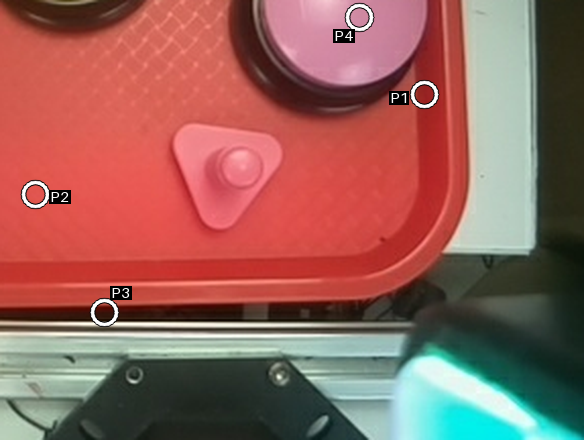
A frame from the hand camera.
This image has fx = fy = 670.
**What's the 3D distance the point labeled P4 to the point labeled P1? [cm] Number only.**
5.3

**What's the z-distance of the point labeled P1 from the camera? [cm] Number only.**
31.1

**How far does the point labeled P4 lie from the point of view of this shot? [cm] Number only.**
27.7

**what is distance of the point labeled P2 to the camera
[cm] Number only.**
27.5

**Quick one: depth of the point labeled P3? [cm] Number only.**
28.4

